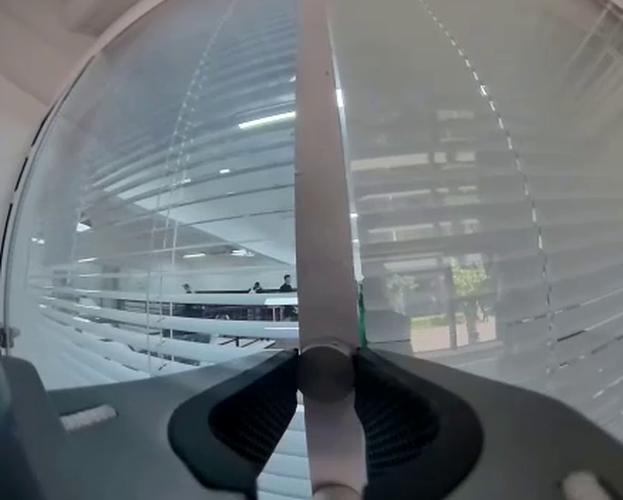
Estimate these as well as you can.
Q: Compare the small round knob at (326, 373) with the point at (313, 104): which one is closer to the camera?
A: The small round knob at (326, 373) is closer.
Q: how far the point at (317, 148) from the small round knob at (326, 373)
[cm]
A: 11.0 centimeters
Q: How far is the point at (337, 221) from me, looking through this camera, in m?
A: I'd say 0.101 meters.
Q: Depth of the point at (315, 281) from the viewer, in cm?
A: Roughly 9.9 centimeters.
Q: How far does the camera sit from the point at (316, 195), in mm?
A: 106 millimeters, roughly.
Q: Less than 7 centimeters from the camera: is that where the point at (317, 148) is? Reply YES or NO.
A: NO
